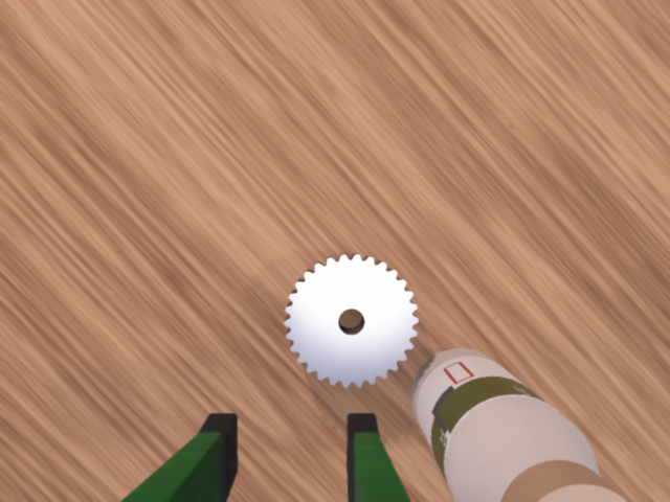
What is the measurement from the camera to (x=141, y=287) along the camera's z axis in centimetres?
23.3

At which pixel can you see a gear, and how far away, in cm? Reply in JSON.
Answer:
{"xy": [358, 342], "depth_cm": 21.9}

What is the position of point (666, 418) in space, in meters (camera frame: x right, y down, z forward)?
(0.143, 0.073, 0.240)

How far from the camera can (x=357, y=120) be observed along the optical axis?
9.12 inches

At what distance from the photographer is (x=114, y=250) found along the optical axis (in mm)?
232

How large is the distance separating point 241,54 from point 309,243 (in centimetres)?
8.3

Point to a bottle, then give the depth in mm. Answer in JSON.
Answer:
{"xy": [500, 435], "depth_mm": 152}

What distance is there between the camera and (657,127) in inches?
9.22

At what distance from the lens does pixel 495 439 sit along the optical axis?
15.1cm

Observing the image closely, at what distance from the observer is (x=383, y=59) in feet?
0.76

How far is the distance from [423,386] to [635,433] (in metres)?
0.10

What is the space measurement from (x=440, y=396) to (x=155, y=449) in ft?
0.41

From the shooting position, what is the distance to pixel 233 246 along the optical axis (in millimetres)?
233

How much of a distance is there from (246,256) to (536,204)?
0.12 meters

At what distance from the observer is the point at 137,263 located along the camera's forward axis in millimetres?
233

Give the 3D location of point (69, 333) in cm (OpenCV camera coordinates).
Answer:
(-11.2, 3.5, 23.3)
